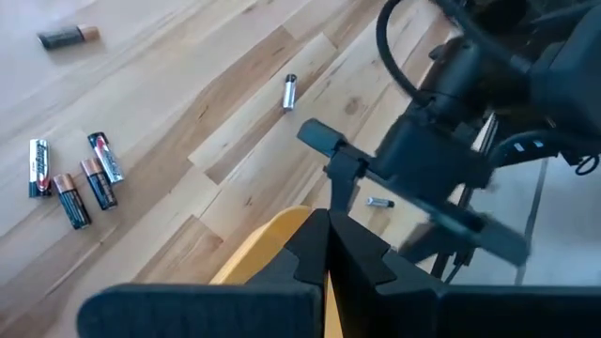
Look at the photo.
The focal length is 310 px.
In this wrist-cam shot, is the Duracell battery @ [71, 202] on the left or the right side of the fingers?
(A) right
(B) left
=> B
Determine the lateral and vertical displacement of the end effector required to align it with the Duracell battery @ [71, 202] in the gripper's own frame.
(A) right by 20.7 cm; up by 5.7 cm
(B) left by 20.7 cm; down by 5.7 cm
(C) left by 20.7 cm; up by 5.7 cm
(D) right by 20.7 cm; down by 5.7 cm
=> B
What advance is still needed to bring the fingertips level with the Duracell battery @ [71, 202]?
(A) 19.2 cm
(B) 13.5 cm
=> B
